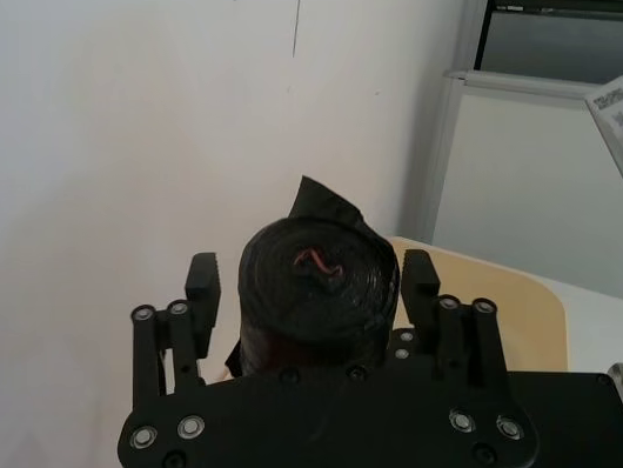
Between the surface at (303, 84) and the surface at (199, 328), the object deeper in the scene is the surface at (303, 84).
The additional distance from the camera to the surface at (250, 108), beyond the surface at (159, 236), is 6 centimetres.
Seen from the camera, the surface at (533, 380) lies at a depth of 18 centimetres.
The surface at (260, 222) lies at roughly 40 centimetres from the camera.
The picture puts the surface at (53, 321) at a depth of 21 centimetres.
